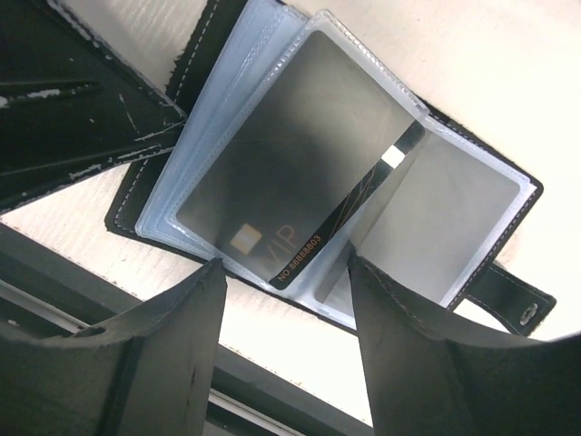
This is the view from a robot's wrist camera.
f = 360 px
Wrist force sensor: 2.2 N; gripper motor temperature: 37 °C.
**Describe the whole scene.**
An open dark wallet-like case with clear plastic sleeves lies on a pale surface, with a dark card tucked in one sleeve. A worn black item with scuffed edges sits at the upper left. Two dark gripper fingers reach in from the bottom, and dark rails run across the lower left.

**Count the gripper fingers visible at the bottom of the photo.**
There are two gripper fingers visible.

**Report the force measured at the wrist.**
2.2 N

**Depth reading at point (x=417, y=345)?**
Approx. 2.8 inches

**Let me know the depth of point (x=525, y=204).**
Approx. 6.6 inches

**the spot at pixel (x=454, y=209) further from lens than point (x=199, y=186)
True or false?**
True

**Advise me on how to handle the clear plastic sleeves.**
Grip gently by the edges, without creasing them.

